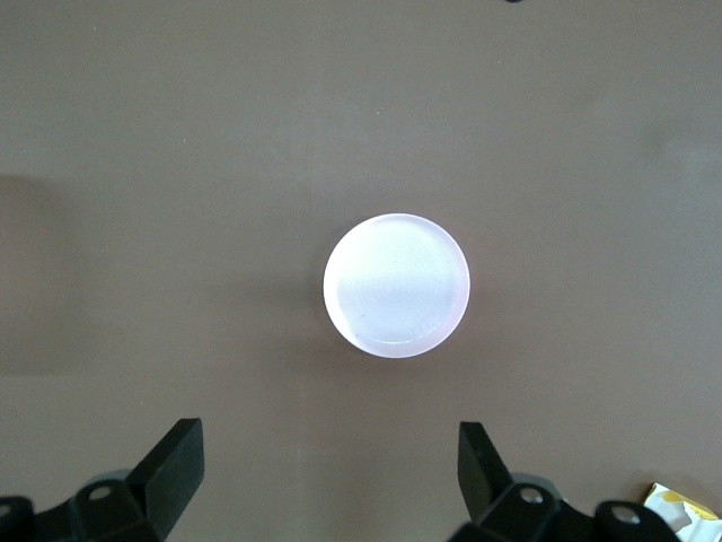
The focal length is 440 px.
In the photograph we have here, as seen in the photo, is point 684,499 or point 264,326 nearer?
point 264,326

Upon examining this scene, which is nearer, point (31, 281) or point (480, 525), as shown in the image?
point (480, 525)

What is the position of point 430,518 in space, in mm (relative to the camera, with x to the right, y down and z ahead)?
(96, 355, 626)

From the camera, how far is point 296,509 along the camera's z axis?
2.026 feet

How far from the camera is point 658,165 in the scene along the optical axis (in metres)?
0.558

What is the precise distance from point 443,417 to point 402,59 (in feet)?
1.542

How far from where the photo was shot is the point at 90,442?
594 millimetres

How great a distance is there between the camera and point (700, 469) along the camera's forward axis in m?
0.624

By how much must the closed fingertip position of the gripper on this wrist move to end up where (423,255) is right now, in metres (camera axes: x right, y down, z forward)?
(0.088, -0.082, 0.400)

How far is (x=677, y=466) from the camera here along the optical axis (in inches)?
24.51

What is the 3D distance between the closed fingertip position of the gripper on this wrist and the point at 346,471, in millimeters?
498

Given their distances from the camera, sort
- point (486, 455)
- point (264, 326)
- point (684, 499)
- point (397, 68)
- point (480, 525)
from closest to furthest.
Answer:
point (480, 525) → point (486, 455) → point (397, 68) → point (264, 326) → point (684, 499)

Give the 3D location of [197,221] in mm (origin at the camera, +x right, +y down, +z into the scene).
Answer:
(-211, -65, 554)

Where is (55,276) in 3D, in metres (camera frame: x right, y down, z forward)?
(-0.398, 0.004, 0.559)

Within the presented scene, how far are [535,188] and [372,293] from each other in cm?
24.9

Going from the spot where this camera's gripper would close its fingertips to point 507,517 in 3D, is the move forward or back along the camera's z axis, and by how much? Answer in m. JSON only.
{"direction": "back", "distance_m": 0.067}

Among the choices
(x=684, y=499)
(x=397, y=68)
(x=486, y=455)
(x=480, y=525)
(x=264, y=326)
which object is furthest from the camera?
(x=684, y=499)

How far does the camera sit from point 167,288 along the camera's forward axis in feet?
1.856

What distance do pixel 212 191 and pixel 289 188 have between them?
9.7 cm

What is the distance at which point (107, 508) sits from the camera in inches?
3.91

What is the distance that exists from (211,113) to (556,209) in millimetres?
452

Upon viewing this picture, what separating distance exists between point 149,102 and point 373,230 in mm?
317

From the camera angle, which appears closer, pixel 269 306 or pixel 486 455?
pixel 486 455

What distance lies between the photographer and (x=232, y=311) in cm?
57.2

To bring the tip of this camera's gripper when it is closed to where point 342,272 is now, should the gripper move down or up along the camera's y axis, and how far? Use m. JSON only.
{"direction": "up", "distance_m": 0.060}

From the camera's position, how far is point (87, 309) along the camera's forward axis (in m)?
0.567

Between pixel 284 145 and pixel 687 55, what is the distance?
0.512 m
